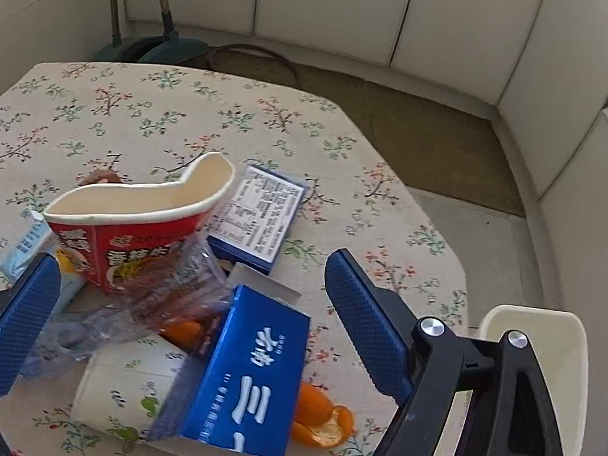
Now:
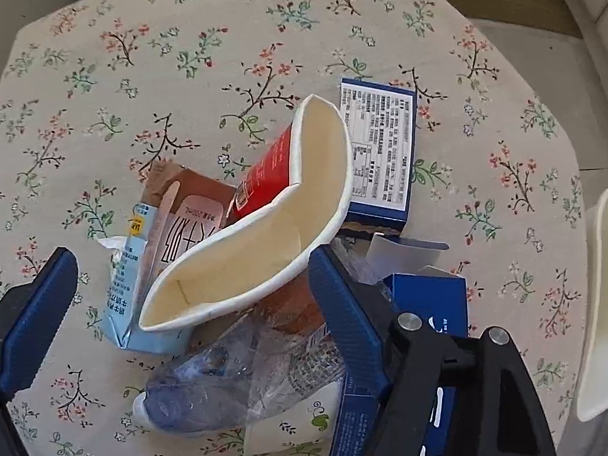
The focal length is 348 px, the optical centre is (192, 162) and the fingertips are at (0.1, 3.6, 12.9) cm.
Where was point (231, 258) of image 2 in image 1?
[118, 199]
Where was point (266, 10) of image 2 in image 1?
[218, 111]
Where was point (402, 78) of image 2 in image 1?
[305, 183]
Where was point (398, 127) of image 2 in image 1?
[283, 205]
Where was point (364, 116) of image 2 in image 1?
[258, 191]
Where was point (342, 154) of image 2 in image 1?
[220, 183]
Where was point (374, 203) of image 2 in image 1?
[246, 250]
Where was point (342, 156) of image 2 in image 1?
[219, 184]
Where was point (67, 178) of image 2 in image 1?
[25, 171]
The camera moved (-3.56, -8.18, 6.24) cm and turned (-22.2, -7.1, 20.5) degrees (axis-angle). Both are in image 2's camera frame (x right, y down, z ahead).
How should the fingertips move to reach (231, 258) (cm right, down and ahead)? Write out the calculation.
Same point in image 1: (118, 199)
Lens distortion: small
Without the rotation = (118, 199) rotated by (22.2, 7.1, -20.5) degrees = (154, 81)
Parallax in y = 81 − 258 = -177 px
Pixels from centre = 81 − 162 = -81 px
Depth = (focal length × move down − pixels from centre × move ahead) ÷ parallax = (348 × (-8.18) − (-81) × 6.24) ÷ (-177) = (-2846.64 − (-505.44)) ÷ (-177) = -2341.2 ÷ (-177) = 13.2 cm
Right of the camera ≈ 1.5 cm
Down from the camera ≈ 3.8 cm
From the fingertips = (right, down, depth) − fingertips = (1.5, 3.8, 13.2) − (0.1, 3.6, 12.9) = (1.4, 0.2, 0.3) cm
Between the fingers? yes
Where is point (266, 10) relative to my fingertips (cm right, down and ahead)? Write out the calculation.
Same point in image 1: (218, 111)
Lens distortion: too large to triangulate
Depth ≈ 26.9 cm
Right of the camera ≈ 6.2 cm
Down from the camera ≈ -12.7 cm
From the fingertips = (right, down, depth) − fingertips = (6.2, -12.7, 26.9) − (0.1, 3.6, 12.9) = (6.1, -16.3, 14.0) cm
Between the fingers? no
